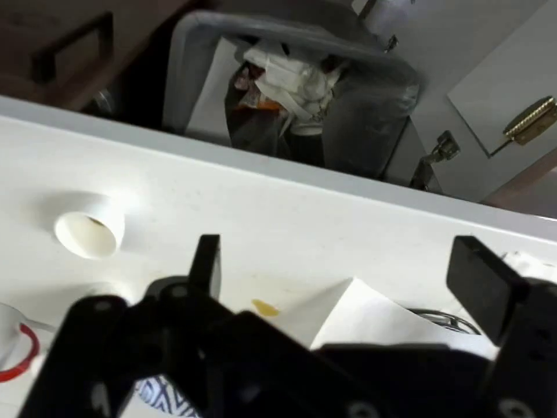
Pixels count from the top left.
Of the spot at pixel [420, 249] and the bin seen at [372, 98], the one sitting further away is the bin seen at [372, 98].
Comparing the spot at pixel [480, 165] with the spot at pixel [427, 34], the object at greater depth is the spot at pixel [427, 34].
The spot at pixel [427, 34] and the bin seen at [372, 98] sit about 19 centimeters from each other.
